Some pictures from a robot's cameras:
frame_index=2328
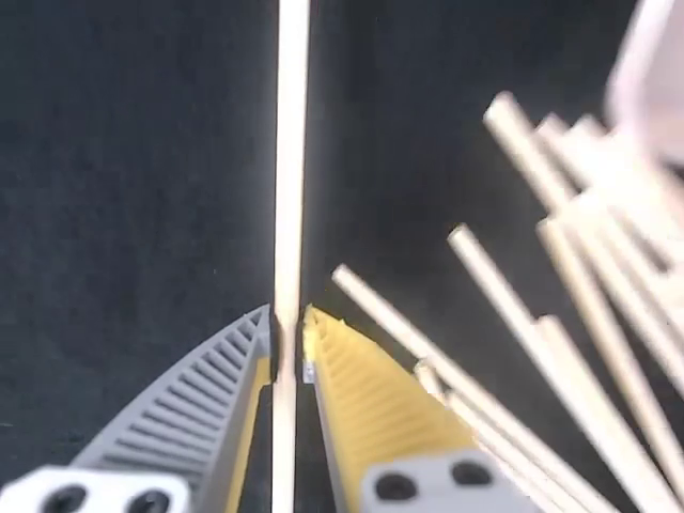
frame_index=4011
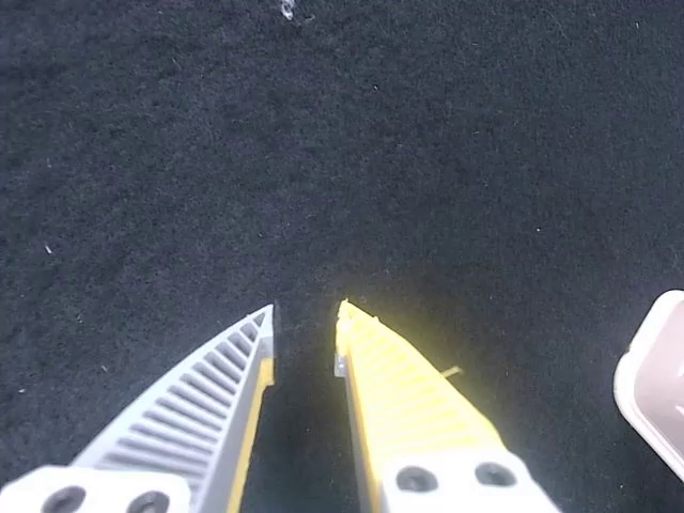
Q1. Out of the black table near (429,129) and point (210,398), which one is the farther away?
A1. black table near (429,129)

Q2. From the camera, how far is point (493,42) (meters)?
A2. 0.225

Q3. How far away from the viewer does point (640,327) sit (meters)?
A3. 0.229

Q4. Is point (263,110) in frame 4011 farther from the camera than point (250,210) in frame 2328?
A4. yes

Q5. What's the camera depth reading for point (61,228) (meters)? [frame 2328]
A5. 0.141

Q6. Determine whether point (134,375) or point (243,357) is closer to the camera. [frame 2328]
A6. point (243,357)

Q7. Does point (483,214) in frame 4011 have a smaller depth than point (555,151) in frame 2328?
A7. no

